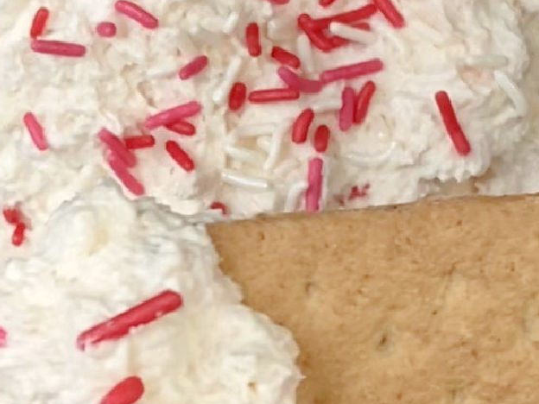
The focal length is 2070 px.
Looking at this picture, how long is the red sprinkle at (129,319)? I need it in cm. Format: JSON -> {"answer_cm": 1.2}
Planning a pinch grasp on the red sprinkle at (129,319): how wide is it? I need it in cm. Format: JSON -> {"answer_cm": 0.2}
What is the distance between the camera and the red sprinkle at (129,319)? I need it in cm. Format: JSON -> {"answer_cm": 21.8}
